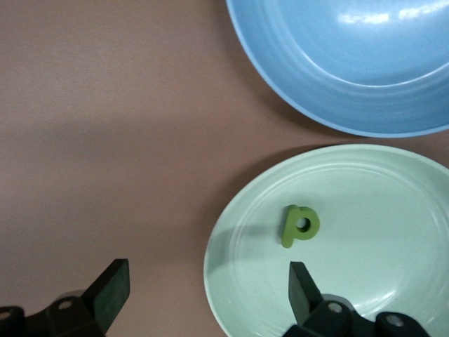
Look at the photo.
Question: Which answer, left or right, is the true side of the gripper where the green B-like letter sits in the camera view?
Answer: Right

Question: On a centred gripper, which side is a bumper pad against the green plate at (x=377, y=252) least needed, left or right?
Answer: Left

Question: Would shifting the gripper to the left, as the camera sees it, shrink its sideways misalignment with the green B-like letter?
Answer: No

